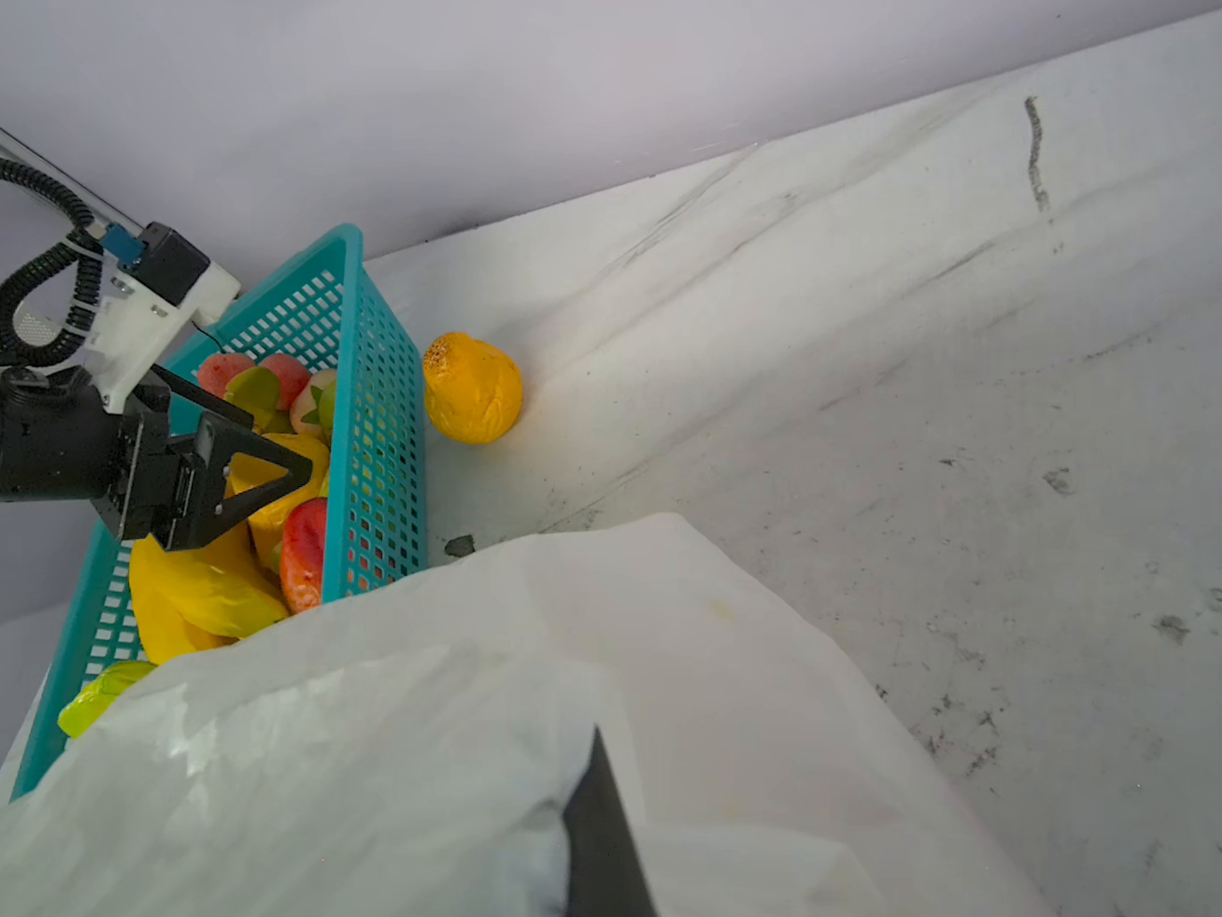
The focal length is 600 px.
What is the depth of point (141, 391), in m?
0.320
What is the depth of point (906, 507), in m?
0.261
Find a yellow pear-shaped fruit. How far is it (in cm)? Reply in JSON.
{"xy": [471, 374], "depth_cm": 36.0}
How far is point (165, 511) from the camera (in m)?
0.310
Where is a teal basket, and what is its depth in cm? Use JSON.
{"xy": [317, 314], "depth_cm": 47.7}
